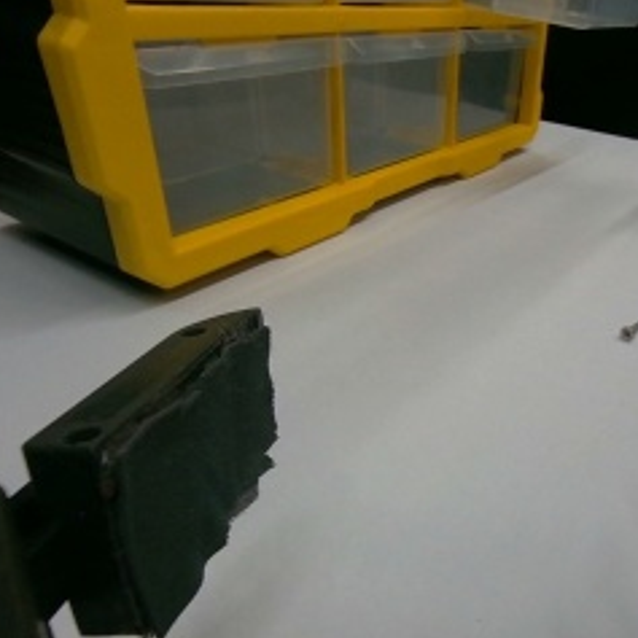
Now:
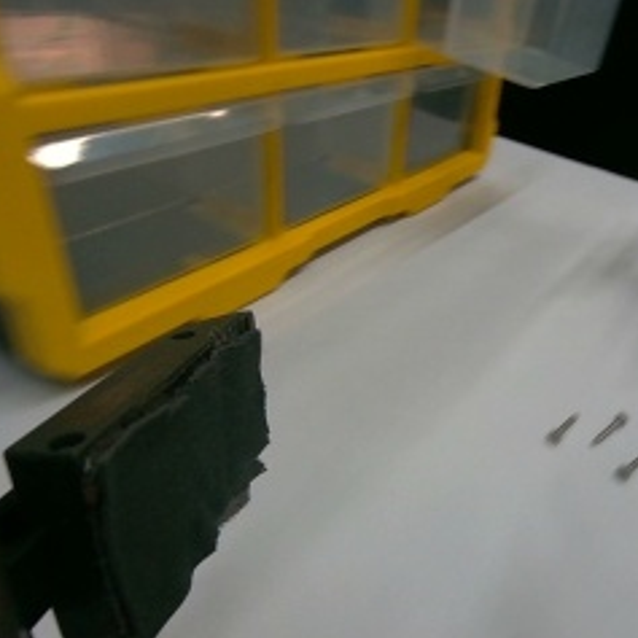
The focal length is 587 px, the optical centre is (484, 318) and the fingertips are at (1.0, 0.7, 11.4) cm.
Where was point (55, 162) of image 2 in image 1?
[154, 69]
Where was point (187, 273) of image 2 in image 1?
[263, 207]
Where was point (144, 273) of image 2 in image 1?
[226, 201]
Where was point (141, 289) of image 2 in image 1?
[223, 217]
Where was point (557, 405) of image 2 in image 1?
[626, 311]
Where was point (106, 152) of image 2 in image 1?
[197, 66]
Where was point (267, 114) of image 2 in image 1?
[332, 51]
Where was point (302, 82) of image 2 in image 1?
[363, 27]
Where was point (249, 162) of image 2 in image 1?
[315, 113]
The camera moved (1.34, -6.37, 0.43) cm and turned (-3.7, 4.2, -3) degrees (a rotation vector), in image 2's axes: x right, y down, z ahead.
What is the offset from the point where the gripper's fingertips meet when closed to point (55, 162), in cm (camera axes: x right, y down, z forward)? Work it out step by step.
Same point in image 1: (154, 69)
Lens distortion: small
Without the rotation = (154, 69) rotated by (3.7, -4.2, 3) degrees = (99, -10)
Parallax in y = -10 − 162 = -172 px
Pixels from centre = -10 − 318 = -328 px
Depth = (focal length × move down − pixels from centre × move ahead) / parallax = (587 × (-6.37) − (-328) × 0.43) / (-172) = (-3739.19 − (-141.04)) / (-172) = -3598.15 / (-172) = 20.9 cm
Right of the camera ≈ -15.5 cm
Down from the camera ≈ -5.6 cm
From the fingertips = (right, down, depth) − fingertips = (-15.5, -5.6, 20.9) − (1.0, 0.7, 11.4) = (-16.5, -6.3, 9.5) cm
Would closing now pinch that exact spot? no
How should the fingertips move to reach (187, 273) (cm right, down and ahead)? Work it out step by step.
Same point in image 1: (263, 207)
Lens distortion: small
Without the rotation = (263, 207) rotated by (3.7, -4.2, 3) degrees = (216, 150)
Parallax in y = 150 − 273 = -123 px
Pixels from centre = 150 − 318 = -168 px
Depth = (focal length × move down − pixels from centre × move ahead) / parallax = (587 × (-6.37) − (-168) × 0.43) / (-123) = (-3739.19 − (-72.24)) / (-123) = -3666.95 / (-123) = 29.8 cm
Right of the camera = (x − centre x) × depth / focal length = (187 − 484) × 29.8 / 587 = -15.1 cm
Down from the camera = (y − centre y) × depth / focal length = (273 − 318) × 29.8 / 587 = -2.3 cm
From the fingertips = (right, down, depth) − fingertips = (-15.1, -2.3, 29.8) − (1.0, 0.7, 11.4) = (-16.1, -3.0, 18.4) cm
Would closing now pinch that exact spot? no
